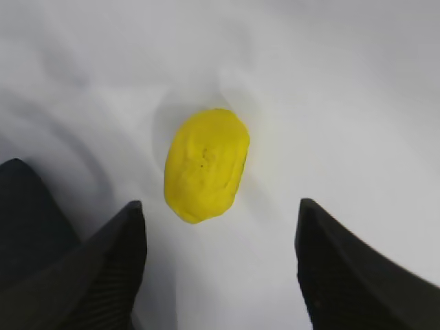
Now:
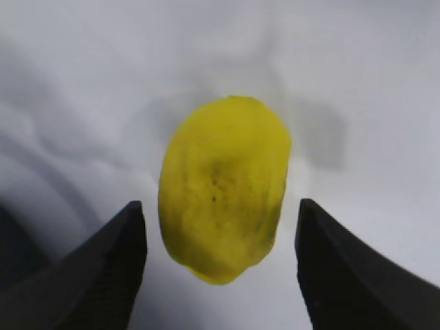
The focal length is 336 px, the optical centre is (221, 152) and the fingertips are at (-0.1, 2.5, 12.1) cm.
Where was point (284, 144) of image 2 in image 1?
[246, 139]
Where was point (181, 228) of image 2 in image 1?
[178, 181]
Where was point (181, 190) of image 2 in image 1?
[182, 159]
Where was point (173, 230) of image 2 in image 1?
[173, 182]
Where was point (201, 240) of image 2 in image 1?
[190, 190]
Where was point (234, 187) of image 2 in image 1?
[214, 159]
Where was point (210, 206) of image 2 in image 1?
[199, 170]
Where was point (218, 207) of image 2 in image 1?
[203, 171]
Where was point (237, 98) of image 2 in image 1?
[220, 110]
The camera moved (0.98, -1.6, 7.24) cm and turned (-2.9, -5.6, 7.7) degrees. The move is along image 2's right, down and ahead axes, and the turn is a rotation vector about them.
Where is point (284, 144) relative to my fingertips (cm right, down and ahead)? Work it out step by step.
Same point in image 1: (246, 139)
Lens distortion: small
With the camera's turn undone = (246, 139) rotated by (2.9, 5.6, -7.7) degrees = (276, 116)
Parallax in y = 116 - 144 = -28 px
Pixels from centre = 116 - 152 = -36 px
Depth = (focal length * move down - pixels from centre * move ahead) / parallax = (336 * (-1.6) - (-36) * 7.24) / (-28) = (-537.6 - (-260.64)) / (-28) = -276.96 / (-28) = 9.9 cm
Right of the camera = (x - centre x) * depth / focal length = (284 - 221) * 9.9 / 336 = 1.9 cm
Down from the camera = (y - centre y) * depth / focal length = (144 - 152) * 9.9 / 336 = -0.2 cm
Offset = (right, down, depth) - fingertips = (1.9, -0.2, 9.9) - (-0.1, 2.5, 12.1) = (2.0, -2.7, -2.2) cm
If I closed now, would that point be between the fingertips? no
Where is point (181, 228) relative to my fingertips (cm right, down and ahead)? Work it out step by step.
Same point in image 1: (178, 181)
Lens distortion: small
With the camera's turn undone = (178, 181) rotated by (2.9, 5.6, -7.7) degrees = (214, 167)
Parallax in y = 167 - 228 = -61 px
Pixels from centre = 167 - 152 = 15 px
Depth = (focal length * move down - pixels from centre * move ahead) / parallax = (336 * (-1.6) - 15 * 7.24) / (-61) = (-537.6 - 108.6) / (-61) = -646.2 / (-61) = 10.6 cm
Right of the camera = (x - centre x) * depth / focal length = (181 - 221) * 10.6 / 336 = -1.3 cm
Down from the camera = (y - centre y) * depth / focal length = (228 - 152) * 10.6 / 336 = 2.4 cm
Offset = (right, down, depth) - fingertips = (-1.3, 2.4, 10.6) - (-0.1, 2.5, 12.1) = (-1.2, -0.1, -1.5) cm
If I closed now, would that point be between the fingertips? yes
